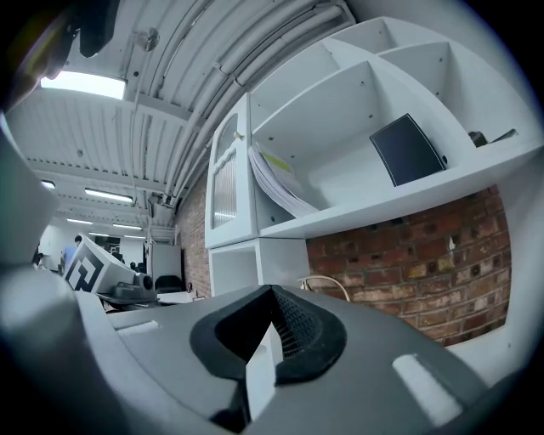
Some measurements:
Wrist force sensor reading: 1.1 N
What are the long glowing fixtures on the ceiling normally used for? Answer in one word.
Lighting
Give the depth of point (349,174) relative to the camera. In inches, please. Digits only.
14.9
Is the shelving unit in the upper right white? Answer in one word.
Yes
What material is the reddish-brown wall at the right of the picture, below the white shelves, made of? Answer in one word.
Brick
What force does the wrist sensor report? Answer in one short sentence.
The wrist sensor reports a force of 1.1 N.
